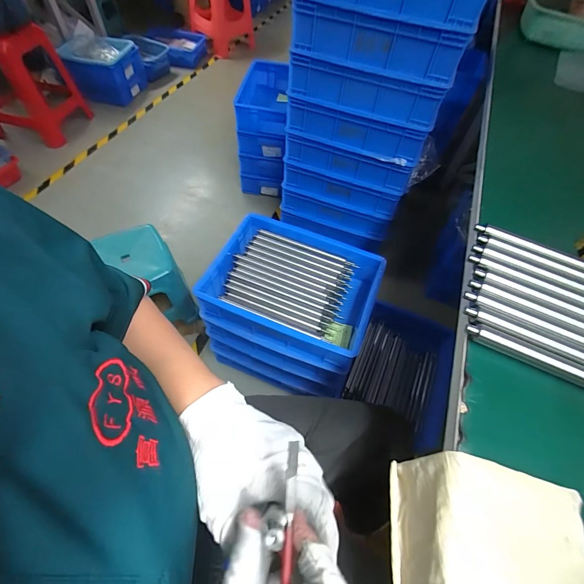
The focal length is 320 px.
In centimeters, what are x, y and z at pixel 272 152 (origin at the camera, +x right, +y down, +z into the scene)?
(-8.1, -58.9, 133.7)

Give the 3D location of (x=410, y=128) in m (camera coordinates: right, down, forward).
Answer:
(0.298, -0.413, 0.802)

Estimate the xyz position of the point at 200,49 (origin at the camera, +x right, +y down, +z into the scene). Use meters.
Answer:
(-0.642, -1.699, 2.220)

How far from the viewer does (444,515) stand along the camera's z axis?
0.252 m

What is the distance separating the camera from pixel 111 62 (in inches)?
68.93

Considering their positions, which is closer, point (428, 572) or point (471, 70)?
point (428, 572)

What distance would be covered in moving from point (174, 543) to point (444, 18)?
2.866ft

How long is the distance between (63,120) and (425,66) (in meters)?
1.868

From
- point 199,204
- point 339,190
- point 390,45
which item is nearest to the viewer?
point 390,45

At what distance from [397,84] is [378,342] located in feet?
2.392

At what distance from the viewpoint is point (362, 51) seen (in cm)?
71.4

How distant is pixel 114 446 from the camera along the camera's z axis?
0.553ft

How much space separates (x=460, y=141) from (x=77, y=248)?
5.165ft

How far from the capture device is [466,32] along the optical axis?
60.9 cm

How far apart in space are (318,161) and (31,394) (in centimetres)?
96.7

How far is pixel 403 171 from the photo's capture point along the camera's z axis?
2.936 feet

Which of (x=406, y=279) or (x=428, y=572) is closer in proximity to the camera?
(x=428, y=572)

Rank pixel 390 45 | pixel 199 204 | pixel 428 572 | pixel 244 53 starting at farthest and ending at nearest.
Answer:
pixel 244 53
pixel 199 204
pixel 390 45
pixel 428 572

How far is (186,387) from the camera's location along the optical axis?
0.269m

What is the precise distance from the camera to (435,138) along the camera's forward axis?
4.109 ft

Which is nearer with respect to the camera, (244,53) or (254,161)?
(254,161)

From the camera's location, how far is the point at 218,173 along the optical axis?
1652 mm

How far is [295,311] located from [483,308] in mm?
476
